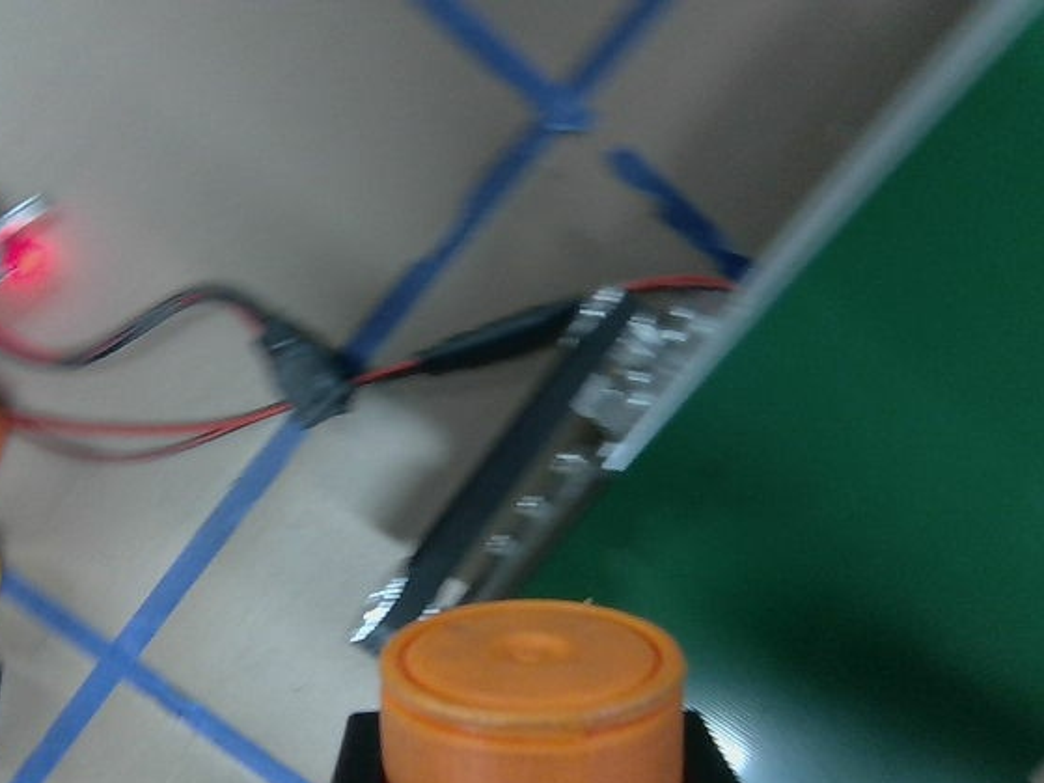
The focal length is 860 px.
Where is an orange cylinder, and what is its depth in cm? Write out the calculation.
Location: (530, 718)
Opposite edges: (383, 747), (681, 747)
Apparent size = 681 - 383 = 298 px
Actual size ≈ 4.4 cm
Distance = focal length · actual size / apparent size = 860 · 4.4 / 298 = 12.7 cm
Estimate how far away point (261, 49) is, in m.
0.273
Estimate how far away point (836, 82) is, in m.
0.266
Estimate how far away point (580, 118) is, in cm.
27.5
